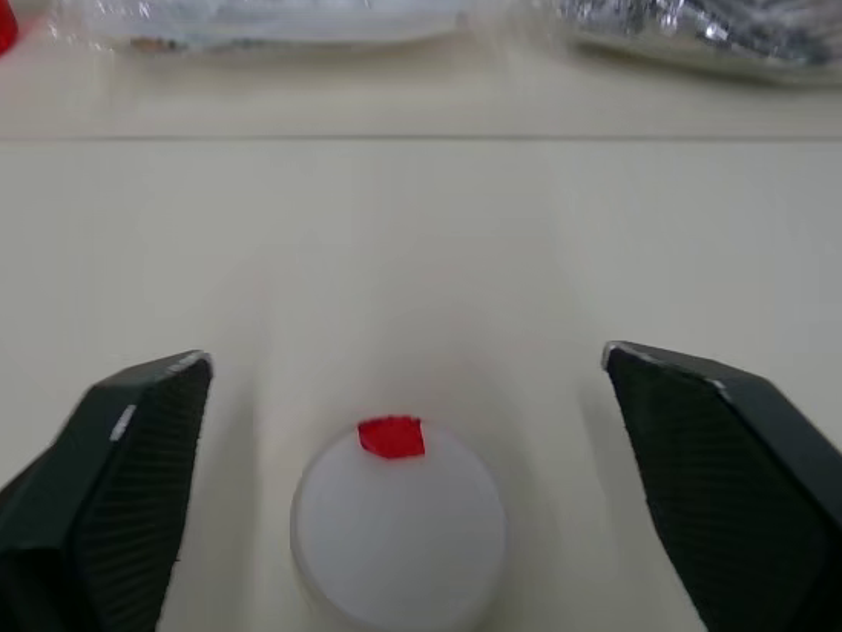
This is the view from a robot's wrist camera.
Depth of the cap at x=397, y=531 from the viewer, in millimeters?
95
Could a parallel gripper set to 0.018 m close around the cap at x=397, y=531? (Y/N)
N
